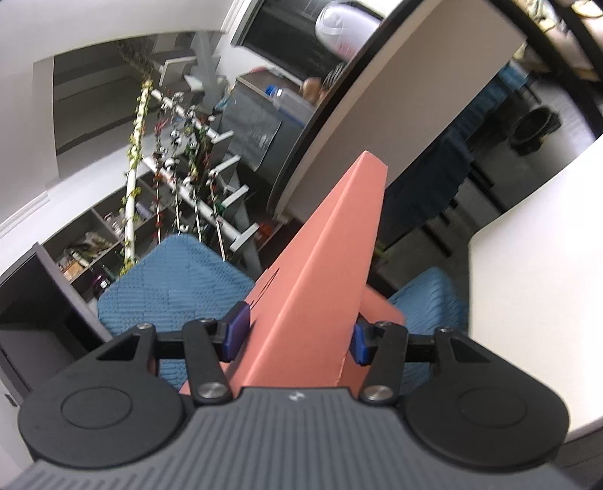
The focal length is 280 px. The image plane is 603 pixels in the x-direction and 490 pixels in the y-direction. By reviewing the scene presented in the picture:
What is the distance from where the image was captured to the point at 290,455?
0.127 feet

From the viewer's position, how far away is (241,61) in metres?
2.21

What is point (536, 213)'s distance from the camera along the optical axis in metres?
0.27

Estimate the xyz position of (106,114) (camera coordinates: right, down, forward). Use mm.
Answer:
(-1945, -1342, 2155)

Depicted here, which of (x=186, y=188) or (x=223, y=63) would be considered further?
(x=223, y=63)

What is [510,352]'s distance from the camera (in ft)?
0.64

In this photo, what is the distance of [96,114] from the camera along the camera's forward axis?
2.09 m

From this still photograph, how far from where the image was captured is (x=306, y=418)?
49 mm

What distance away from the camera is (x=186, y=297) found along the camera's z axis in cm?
62.5

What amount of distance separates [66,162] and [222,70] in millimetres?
1714

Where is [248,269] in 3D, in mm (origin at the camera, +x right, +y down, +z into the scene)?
(-292, 141, 1667)

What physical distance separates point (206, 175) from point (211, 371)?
165.1 centimetres

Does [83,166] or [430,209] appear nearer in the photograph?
[430,209]

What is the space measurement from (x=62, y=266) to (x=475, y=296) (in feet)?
7.35

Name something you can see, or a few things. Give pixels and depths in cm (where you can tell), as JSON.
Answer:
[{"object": "blue textured cushion", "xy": [165, 286], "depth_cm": 61.9}, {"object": "lid", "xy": [323, 279]}, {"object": "white worktop", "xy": [539, 264], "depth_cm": 22.3}]

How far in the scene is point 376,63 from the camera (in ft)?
1.17

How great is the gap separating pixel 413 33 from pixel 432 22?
1.78 inches

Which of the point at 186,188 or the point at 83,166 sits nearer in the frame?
the point at 186,188
